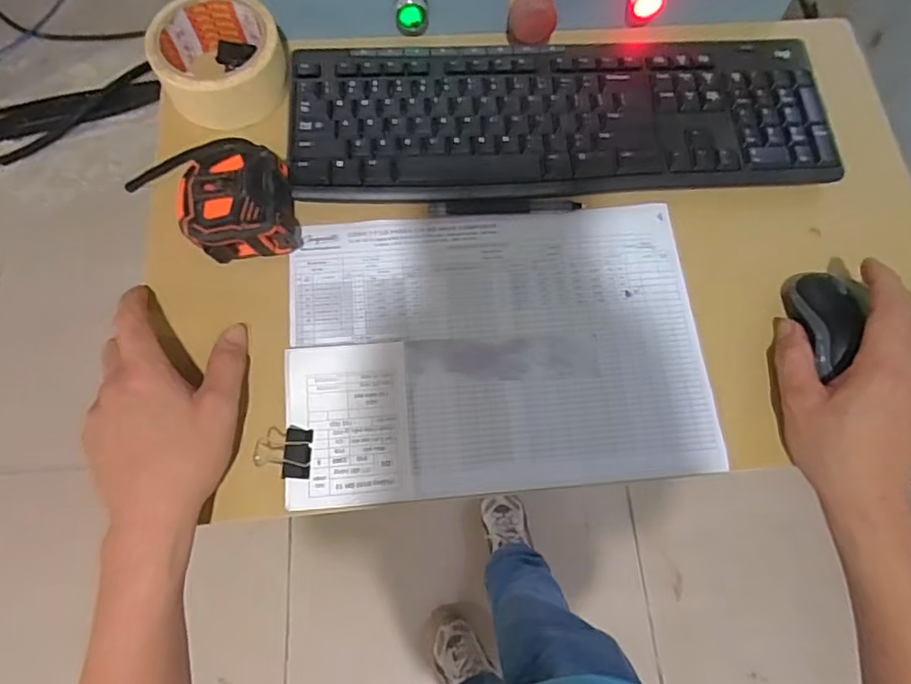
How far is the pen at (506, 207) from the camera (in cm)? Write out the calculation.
Opposite edges: (429, 208), (582, 204)
Physical span across the line of sight ≈ 11.9 cm
Span in the image = √((582 - 429)² + (208 - 204)²) = 153 px
Focal length ≈ 600 px
Distance = focal length · physical span / span in the image = 600 · 11.9 / 153 = 46.7 cm
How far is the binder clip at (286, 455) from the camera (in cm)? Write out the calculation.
Opposite edges: (253, 452), (311, 452)
Physical span across the line of sight ≈ 3.9 cm
Span in the image = 311 - 253 = 58 px
Distance = focal length · physical span / span in the image = 600 · 3.9 / 58 = 40.3 cm
